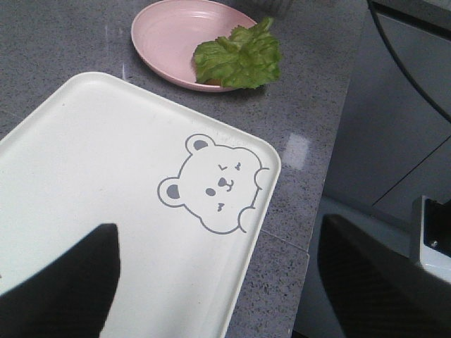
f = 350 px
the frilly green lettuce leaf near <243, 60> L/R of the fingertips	Right.
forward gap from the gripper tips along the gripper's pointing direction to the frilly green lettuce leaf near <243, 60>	385 millimetres.
